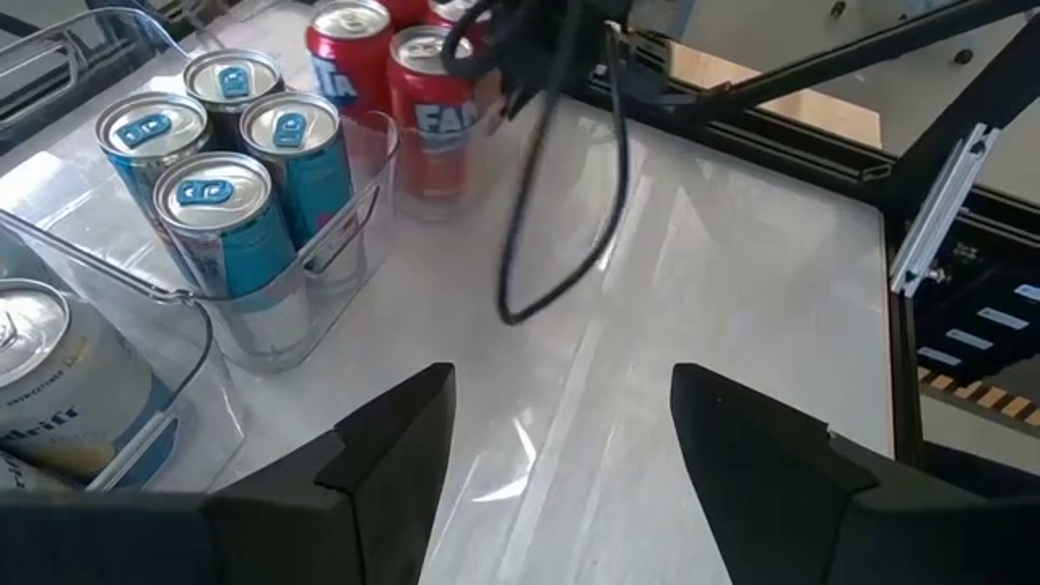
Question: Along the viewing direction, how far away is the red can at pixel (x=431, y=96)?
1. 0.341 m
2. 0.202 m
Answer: 1.

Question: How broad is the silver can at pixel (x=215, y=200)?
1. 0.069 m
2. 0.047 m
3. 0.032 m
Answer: 2.

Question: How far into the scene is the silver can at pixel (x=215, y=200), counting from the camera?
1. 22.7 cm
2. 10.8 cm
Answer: 1.

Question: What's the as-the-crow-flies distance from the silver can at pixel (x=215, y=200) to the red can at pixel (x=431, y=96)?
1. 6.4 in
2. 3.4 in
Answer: 1.

